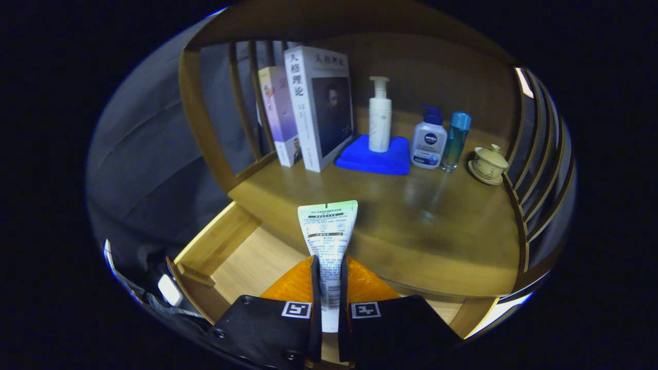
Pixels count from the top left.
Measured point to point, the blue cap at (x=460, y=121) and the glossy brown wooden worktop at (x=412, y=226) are 0.220 metres apart.
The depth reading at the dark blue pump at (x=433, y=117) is 0.221 metres.
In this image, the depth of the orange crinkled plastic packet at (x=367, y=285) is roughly 0.088 metres.
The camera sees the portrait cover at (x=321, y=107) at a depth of 0.245 metres.
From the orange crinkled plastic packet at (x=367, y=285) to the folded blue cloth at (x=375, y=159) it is 0.249 metres.
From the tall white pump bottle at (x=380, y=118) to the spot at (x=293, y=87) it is 0.166 metres.
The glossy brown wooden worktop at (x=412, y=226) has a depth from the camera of 0.196 metres.
